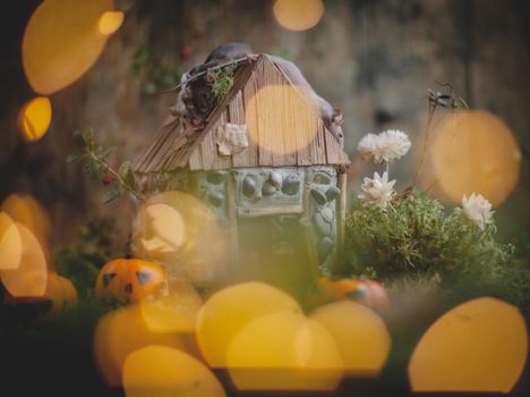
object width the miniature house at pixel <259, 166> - 6.7 in.
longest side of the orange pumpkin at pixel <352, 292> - 2.1 in.
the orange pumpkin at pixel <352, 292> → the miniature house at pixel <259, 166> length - 5.3 in.
